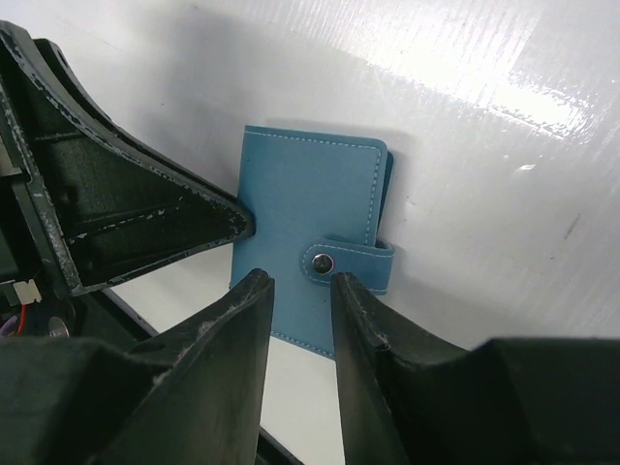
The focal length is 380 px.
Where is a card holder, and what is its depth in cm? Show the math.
Location: (313, 188)
Edge pixels: (305, 346), (324, 134)
Apparent size = √((324 - 305)² + (346 - 134)²) = 213 px
True size ≈ 10.1 cm
Depth = focal length × true size / apparent size = 380 × 10.1 / 213 = 18.0 cm
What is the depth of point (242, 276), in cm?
19.7
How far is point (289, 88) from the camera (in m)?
0.187
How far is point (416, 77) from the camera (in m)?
0.161
